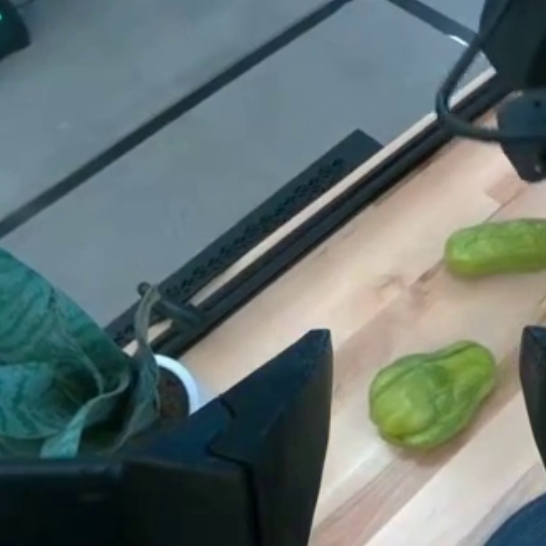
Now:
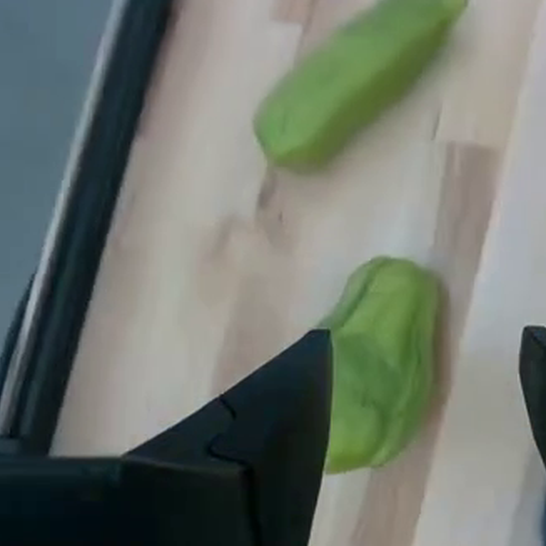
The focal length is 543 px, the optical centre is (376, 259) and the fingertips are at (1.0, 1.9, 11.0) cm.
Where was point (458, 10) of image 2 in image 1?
out of view
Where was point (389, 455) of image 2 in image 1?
[423, 442]
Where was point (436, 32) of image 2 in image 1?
out of view
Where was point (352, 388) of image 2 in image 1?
[428, 390]
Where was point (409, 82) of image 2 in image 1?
[542, 267]
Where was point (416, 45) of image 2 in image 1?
out of view
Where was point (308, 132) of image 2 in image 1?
[477, 256]
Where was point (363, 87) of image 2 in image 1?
[519, 253]
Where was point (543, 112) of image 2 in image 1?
out of view
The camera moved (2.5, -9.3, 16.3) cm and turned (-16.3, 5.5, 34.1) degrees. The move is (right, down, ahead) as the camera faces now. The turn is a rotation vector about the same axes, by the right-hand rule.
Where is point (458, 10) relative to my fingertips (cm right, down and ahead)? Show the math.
Same point in image 1: out of view, so can't triangulate
Estimated depth ≈ 27.3 cm
Right of the camera = (x - centre x) × depth / focal length = (458 - 376) × 27.3 / 543 = 4.1 cm
Down from the camera = (y - centre y) × depth / focal length = (10 - 259) × 27.3 / 543 = -12.5 cm
Offset = (right, down, depth) - fingertips = (4.1, -12.5, 27.3) - (1.0, 1.9, 11.0) = (3.1, -14.4, 16.3) cm
Would the fingertips close on that exact spot? no
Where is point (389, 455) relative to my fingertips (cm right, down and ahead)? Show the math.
Same point in image 1: (423, 442)
Lens distortion: small
With the camera's turn undone = (423, 442) rotated by (16.3, -5.5, -34.1) degrees = (418, 249)
Parallax in y = 249 - 455 = -206 px
Pixels from centre = 249 - 259 = -10 px
Depth = (focal length × move down - pixels from centre × move ahead) / parallax = (543 × (-9.3) - (-10) × 16.3) / (-206) = (-5049.9 - (-163)) / (-206) = -4886.9 / (-206) = 23.7 cm
Right of the camera = (x - centre x) × depth / focal length = (389 - 376) × 23.7 / 543 = 0.6 cm
Down from the camera = (y - centre y) × depth / focal length = (455 - 259) × 23.7 / 543 = 8.6 cm
Offset = (right, down, depth) - fingertips = (0.6, 8.6, 23.7) - (1.0, 1.9, 11.0) = (-0.4, 6.7, 12.7) cm
Would the fingertips close on that exact spot? no
